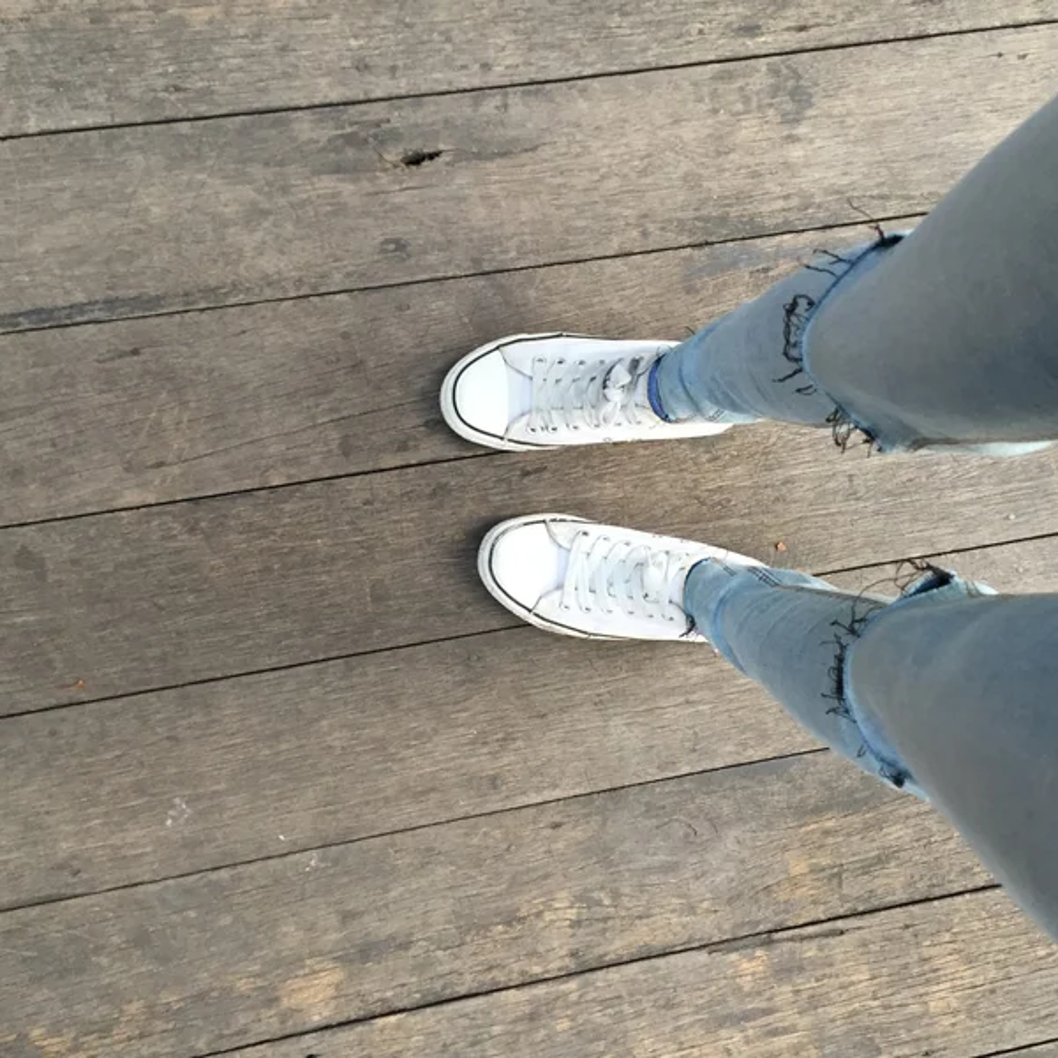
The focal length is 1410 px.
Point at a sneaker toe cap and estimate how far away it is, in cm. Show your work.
Pixel: (524, 563)
Edges: (484, 547), (561, 581)
Size in pixels = √((561 - 484)² + (581 - 547)²) = 84 px
Real size ≈ 7.1 cm
Depth = focal length · real size / size in pixels = 1410 · 7.1 / 84 = 119.2 cm
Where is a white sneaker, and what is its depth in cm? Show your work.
Pixel: (558, 392)
Edges: (441, 392), (727, 427)
Size in pixels = √((727 - 441)² + (427 - 392)²) = 288 px
Real size ≈ 24.1 cm
Depth = focal length · real size / size in pixels = 1410 · 24.1 / 288 = 118.0 cm
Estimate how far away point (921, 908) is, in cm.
124.0
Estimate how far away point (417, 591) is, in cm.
120.7
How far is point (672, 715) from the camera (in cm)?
122.8
